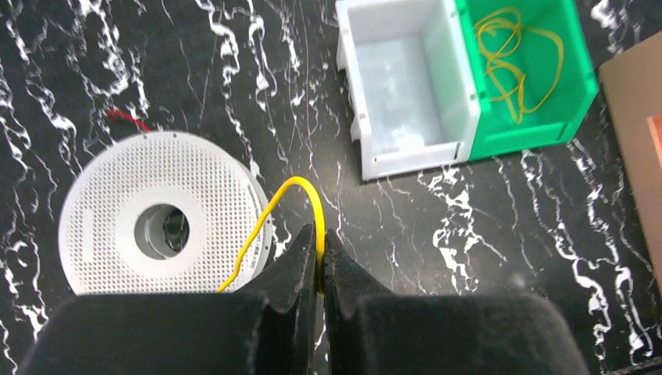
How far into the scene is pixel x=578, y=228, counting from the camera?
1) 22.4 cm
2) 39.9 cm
2)
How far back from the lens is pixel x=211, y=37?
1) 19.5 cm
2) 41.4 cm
2)
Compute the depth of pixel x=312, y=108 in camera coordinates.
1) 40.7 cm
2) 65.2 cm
1)
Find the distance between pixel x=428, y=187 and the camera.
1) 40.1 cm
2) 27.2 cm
1)
